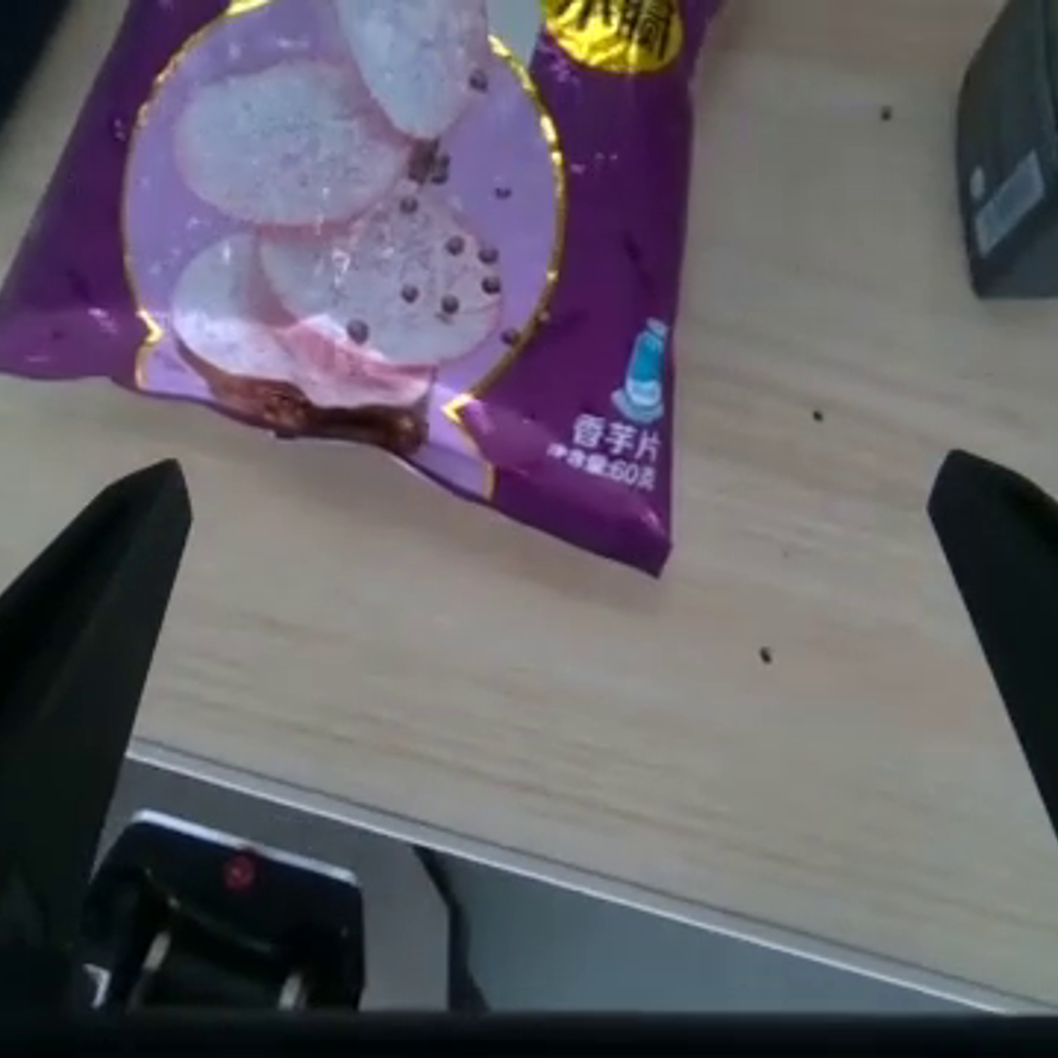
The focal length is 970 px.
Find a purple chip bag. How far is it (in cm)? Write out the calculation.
Position in the image: (354, 248)
Edges: (33, 227), (677, 286)
Size in pixels = √((677 − 33)² + (286 − 227)²) = 647 px
Actual size ≈ 14.2 cm
Depth = focal length × actual size ÷ size in pixels = 970 × 14.2 ÷ 647 = 21.3 cm
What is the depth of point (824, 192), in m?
0.256
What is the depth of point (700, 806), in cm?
23.1
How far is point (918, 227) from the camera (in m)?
0.253
